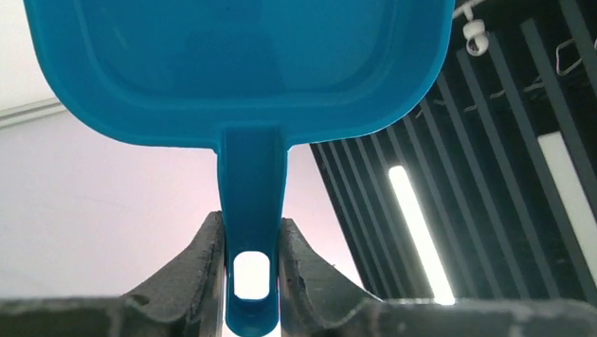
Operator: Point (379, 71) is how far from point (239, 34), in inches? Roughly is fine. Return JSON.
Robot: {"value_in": 2}
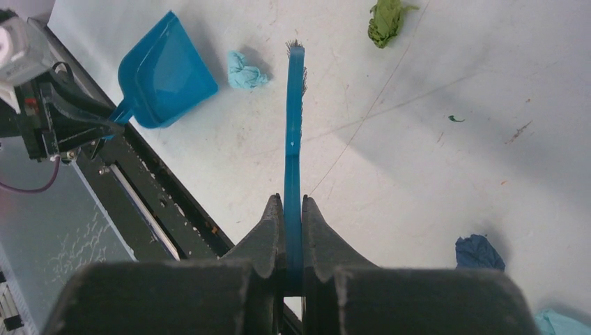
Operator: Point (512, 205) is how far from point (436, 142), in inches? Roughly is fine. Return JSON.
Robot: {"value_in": 3}
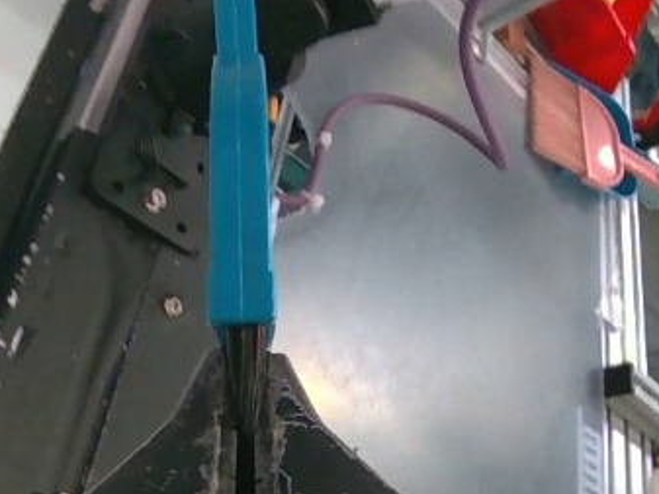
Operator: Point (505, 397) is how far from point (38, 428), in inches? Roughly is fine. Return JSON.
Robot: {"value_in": 15}
